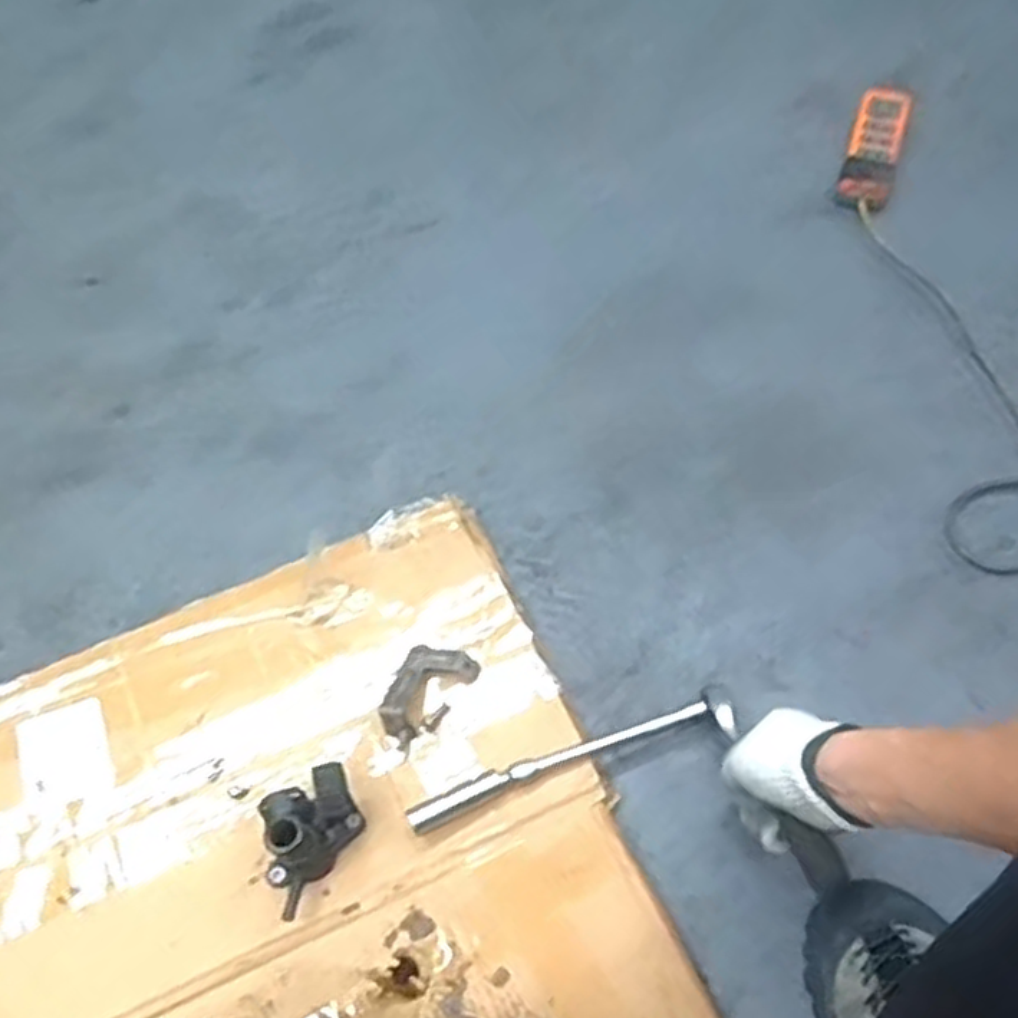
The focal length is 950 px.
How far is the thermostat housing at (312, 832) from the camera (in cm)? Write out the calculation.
Edges: (340, 763), (284, 920)
Real size ≈ 12.1 cm
Size in the image = √((340 - 284)² + (920 - 763)²) = 167 px
Depth = focal length × real size / size in the image = 950 × 12.1 / 167 = 68.8 cm
